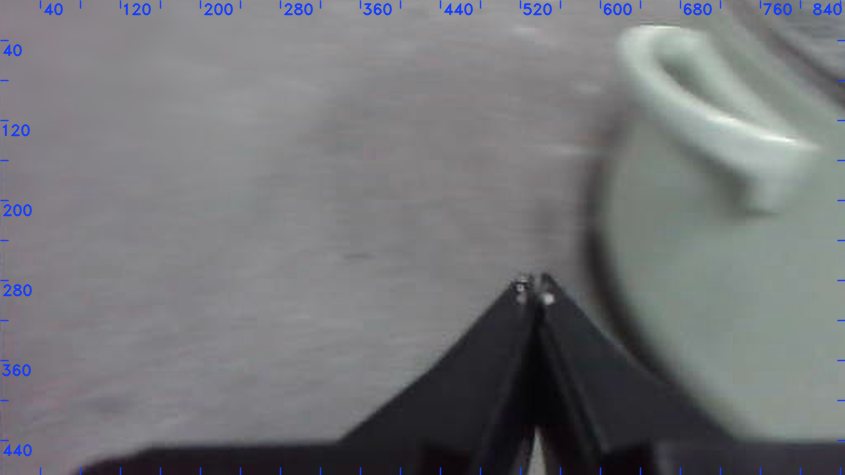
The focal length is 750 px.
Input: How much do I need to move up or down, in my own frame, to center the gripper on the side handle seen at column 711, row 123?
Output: Up: 0.4 centimetres
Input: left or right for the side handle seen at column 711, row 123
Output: Right
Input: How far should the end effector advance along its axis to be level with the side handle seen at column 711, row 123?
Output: Around 8.6 centimetres
